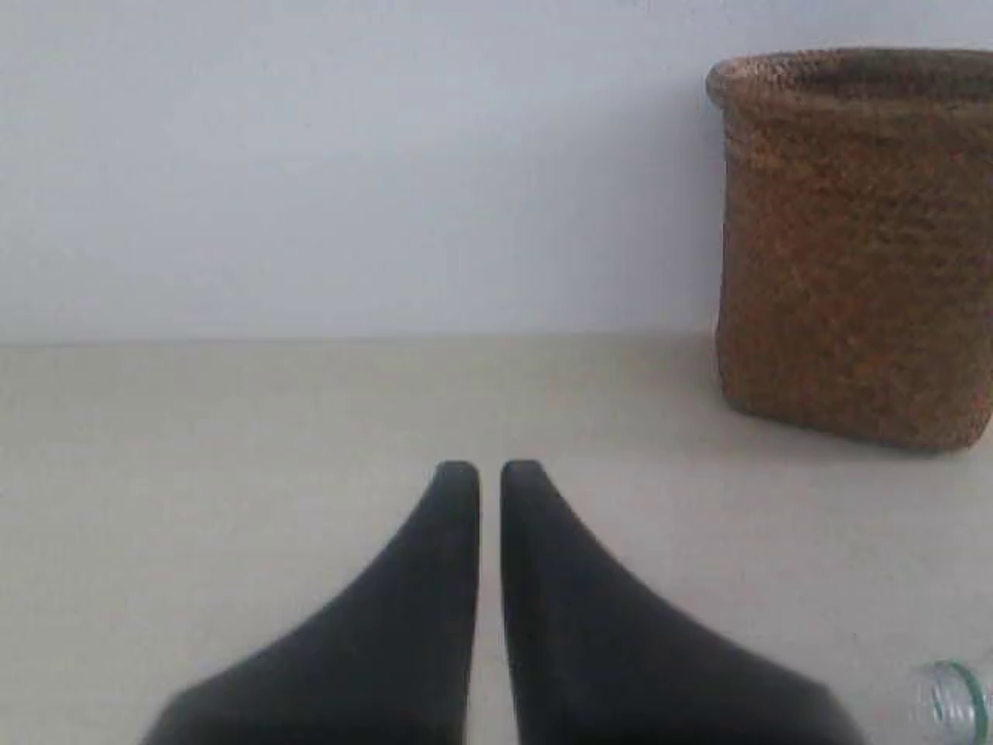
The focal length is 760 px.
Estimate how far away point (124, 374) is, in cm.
64.3
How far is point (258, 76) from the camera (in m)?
0.597
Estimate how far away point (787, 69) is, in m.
0.594
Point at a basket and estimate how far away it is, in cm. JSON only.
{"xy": [857, 250], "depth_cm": 46.5}
